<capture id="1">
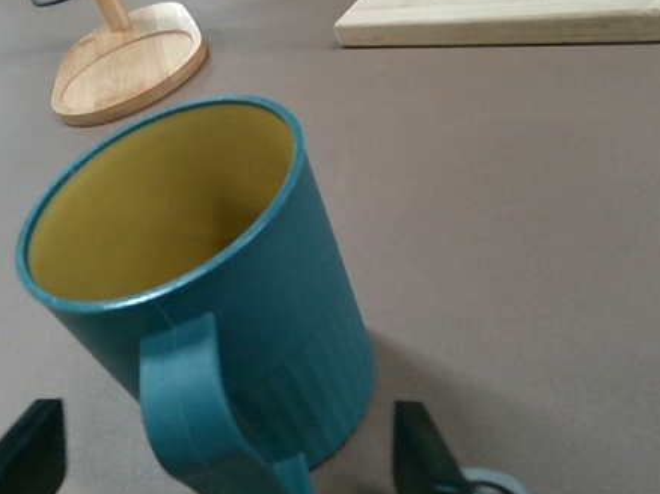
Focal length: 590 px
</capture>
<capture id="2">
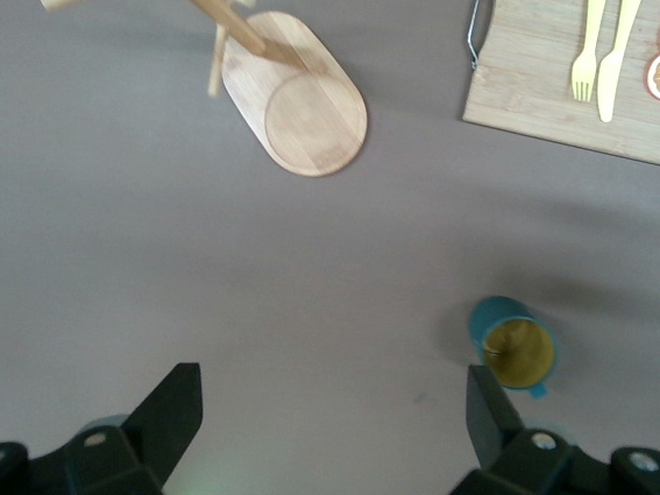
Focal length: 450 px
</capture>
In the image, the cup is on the right.
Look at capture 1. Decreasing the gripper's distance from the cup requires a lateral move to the left.
